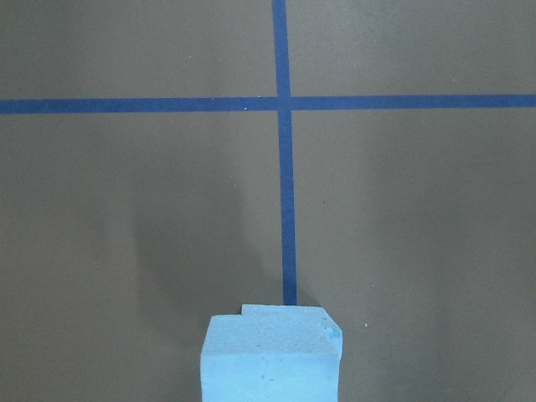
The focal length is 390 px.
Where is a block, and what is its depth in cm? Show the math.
Pixel: (270, 353)
Edge pixels: (201, 353), (341, 353)
Span in the image = 341 - 201 = 140 px
True span ≈ 6.4 cm
Distance = focal length · true span / span in the image = 390 · 6.4 / 140 = 17.8 cm
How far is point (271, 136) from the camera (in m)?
0.285
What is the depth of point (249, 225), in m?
0.284
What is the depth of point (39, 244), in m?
0.271
